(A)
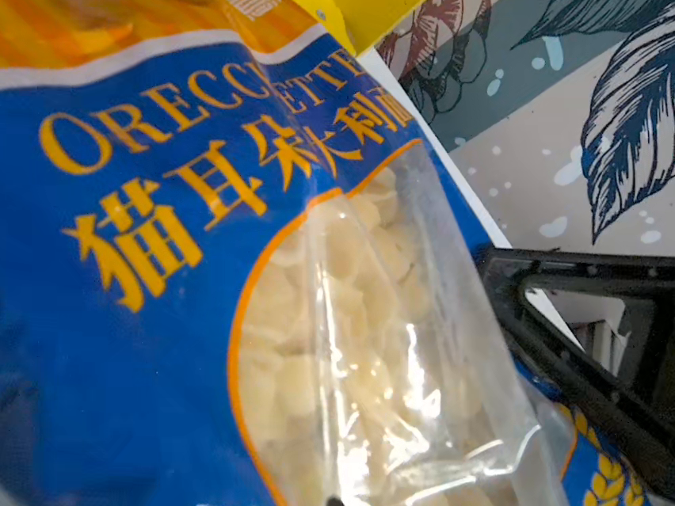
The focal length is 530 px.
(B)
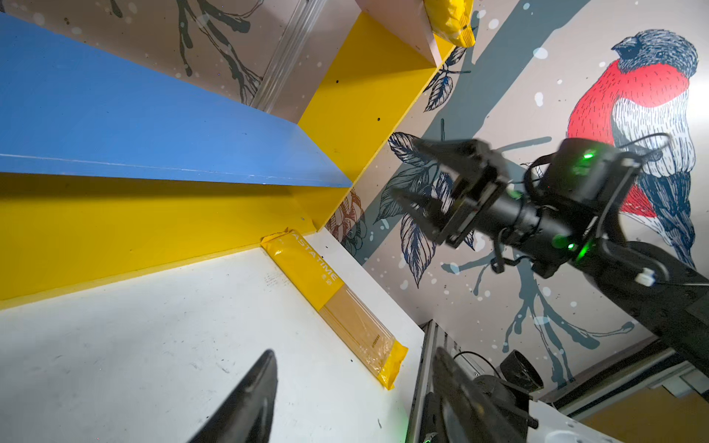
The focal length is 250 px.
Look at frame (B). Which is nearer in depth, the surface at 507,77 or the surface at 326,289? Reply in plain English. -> The closer one is the surface at 326,289.
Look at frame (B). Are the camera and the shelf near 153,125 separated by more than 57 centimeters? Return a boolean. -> false
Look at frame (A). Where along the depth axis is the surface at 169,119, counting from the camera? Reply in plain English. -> 11.2 centimeters.
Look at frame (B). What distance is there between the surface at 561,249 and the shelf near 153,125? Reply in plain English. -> ~43.5 centimeters
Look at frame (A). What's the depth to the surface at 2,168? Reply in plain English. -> Roughly 8.2 centimeters.
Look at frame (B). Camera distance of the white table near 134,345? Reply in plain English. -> About 23.6 centimeters from the camera.
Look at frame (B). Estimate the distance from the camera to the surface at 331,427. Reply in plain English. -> The depth is 29.5 centimeters.
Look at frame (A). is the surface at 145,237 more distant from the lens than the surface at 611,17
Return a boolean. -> false
